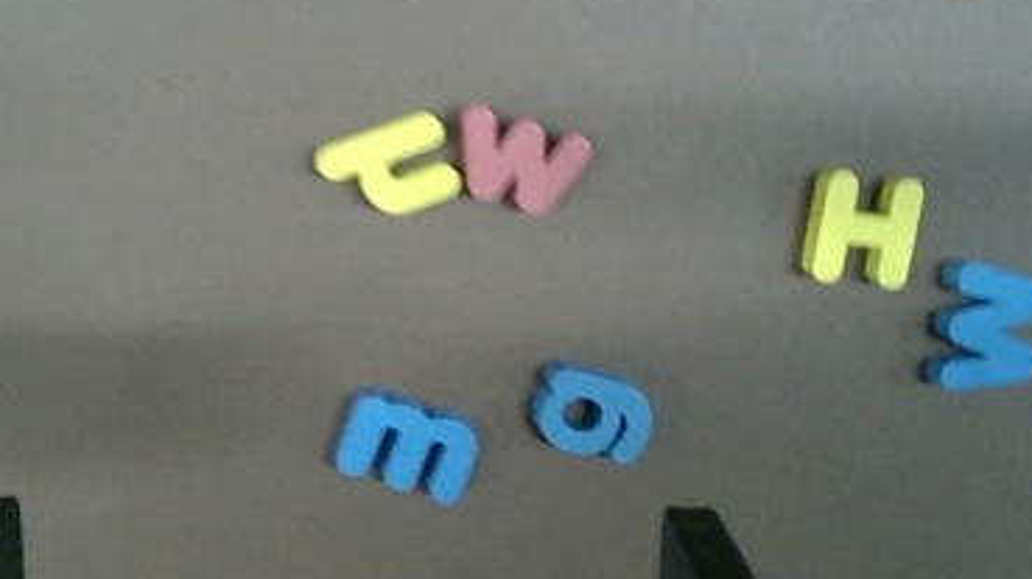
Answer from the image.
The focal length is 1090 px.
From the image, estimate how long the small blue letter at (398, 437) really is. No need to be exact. 0.04 meters
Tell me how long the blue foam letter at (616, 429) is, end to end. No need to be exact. 0.04 meters
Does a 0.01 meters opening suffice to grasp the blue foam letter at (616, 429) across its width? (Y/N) N
